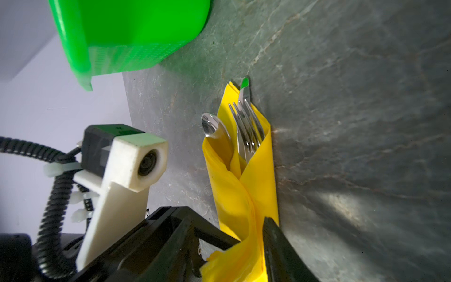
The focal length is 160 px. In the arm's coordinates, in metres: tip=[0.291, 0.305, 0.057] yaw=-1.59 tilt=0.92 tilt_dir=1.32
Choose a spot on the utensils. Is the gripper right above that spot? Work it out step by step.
Utensils: pixel (246, 129)
Where the gripper would land: (259, 204)
Gap right in the image ≈ -0.024 m
Gap up in the image ≈ 0.045 m
Image right, in the arm's axes = (cos(yaw), sin(yaw)) = (cos(-1.59), sin(-1.59)) = (-0.019, -1.000)
Image up, in the arm's axes = (-sin(yaw), cos(yaw)) = (1.000, -0.019)
Move = gap right * image right + gap up * image up = -0.024 * (-0.019, -1.000) + 0.045 * (1.000, -0.019) = (0.045, 0.023) m
Goal = tip + move = (0.291, 0.305) + (0.045, 0.023) = (0.336, 0.328) m
Length of the move = sqrt(0.045^2 + 0.023^2) = 0.051 m
Lined up (within 0.02 m)? 0.051 >= 0.02, so no
